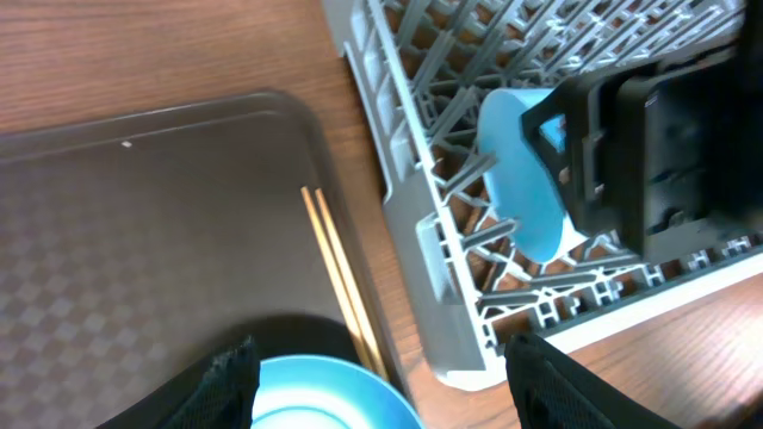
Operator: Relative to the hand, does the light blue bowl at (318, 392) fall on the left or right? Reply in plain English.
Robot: Relative to the gripper, the light blue bowl at (318, 392) is on the left.
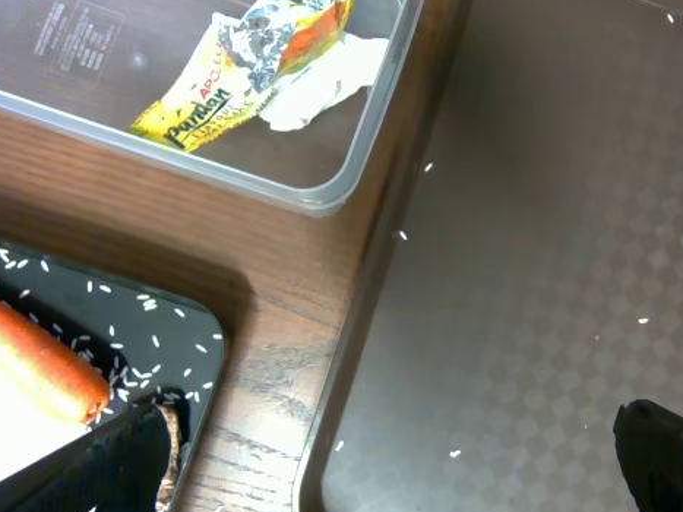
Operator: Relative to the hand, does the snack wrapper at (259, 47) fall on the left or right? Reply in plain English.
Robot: Relative to the gripper, the snack wrapper at (259, 47) is on the left.
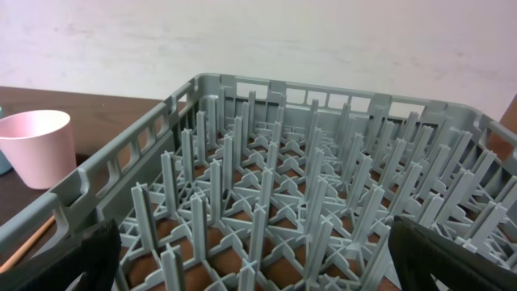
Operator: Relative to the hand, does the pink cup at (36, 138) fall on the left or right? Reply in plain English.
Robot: Relative to the gripper, the pink cup at (36, 138) is on the left.
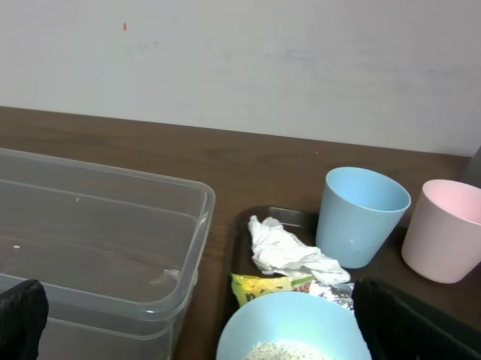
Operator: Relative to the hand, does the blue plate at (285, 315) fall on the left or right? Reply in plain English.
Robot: Relative to the gripper, the blue plate at (285, 315) is on the right.
